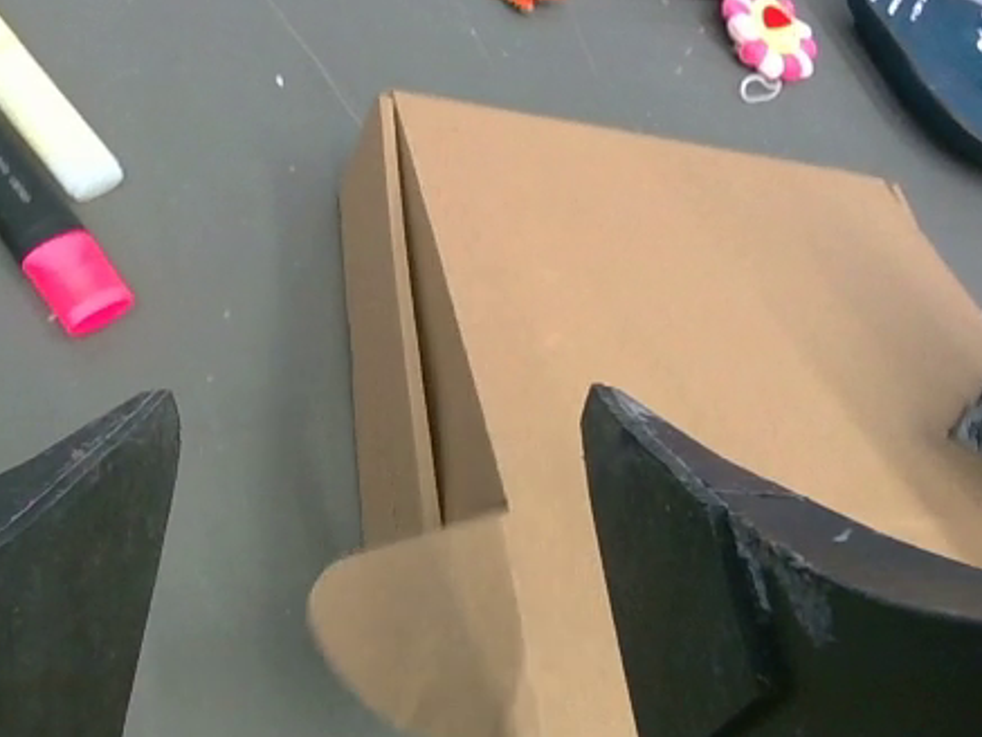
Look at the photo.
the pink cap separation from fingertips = 18.8 centimetres.
